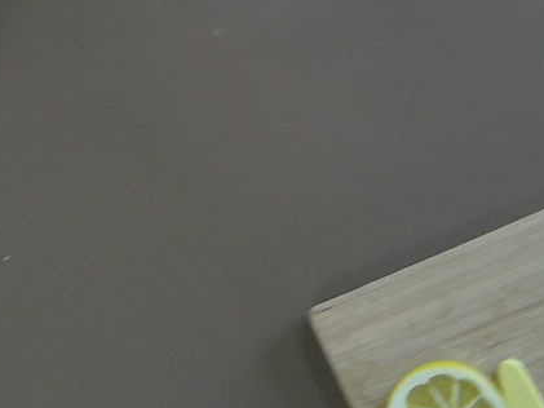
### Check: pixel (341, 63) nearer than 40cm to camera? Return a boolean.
true

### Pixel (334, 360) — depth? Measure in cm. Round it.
roughly 30cm

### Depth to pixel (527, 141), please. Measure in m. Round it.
roughly 0.32m

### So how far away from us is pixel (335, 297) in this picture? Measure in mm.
roughly 321mm

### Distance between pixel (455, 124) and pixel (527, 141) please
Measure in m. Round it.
roughly 0.04m

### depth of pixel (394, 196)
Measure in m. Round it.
roughly 0.32m

